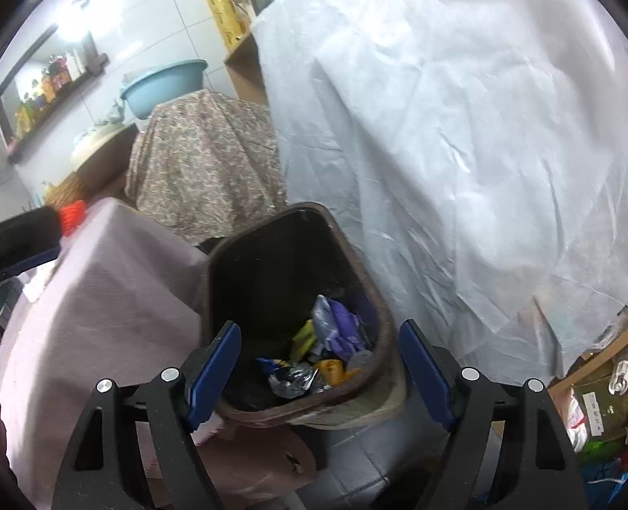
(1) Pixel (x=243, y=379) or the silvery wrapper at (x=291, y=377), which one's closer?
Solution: It looks like pixel (x=243, y=379) is nearer.
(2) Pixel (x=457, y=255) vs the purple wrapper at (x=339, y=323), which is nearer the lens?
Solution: Pixel (x=457, y=255) is nearer the lens.
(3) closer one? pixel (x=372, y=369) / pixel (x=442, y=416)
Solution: Pixel (x=442, y=416) is the nearer one.
